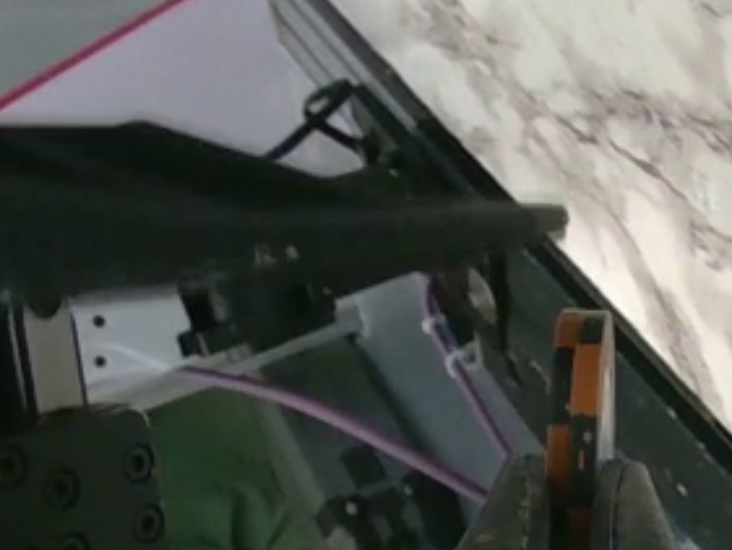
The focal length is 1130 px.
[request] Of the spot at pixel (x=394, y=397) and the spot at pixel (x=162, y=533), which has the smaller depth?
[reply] spot at pixel (x=162, y=533)
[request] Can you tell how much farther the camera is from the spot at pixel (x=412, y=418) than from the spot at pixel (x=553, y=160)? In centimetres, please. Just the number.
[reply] 38.7
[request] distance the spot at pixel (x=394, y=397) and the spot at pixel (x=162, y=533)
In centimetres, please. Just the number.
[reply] 65.2
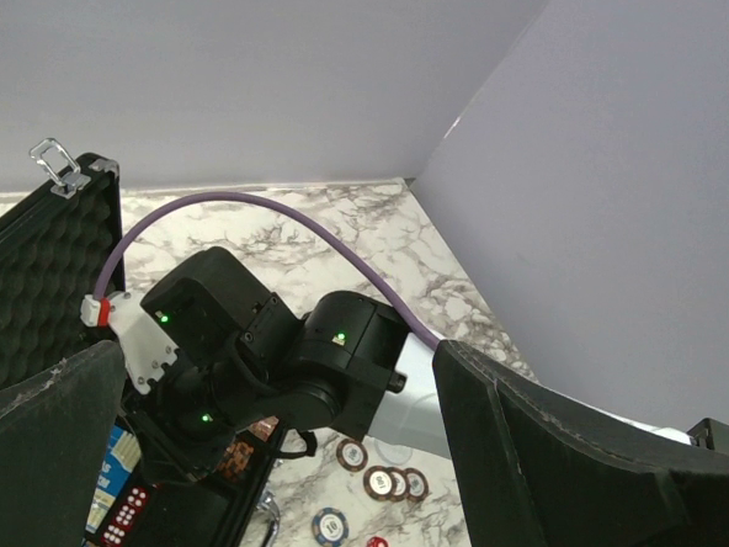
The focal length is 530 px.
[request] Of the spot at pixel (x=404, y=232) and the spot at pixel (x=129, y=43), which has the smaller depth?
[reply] spot at pixel (x=129, y=43)
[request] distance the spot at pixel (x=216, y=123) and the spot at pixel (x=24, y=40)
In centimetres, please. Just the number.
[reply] 24.9
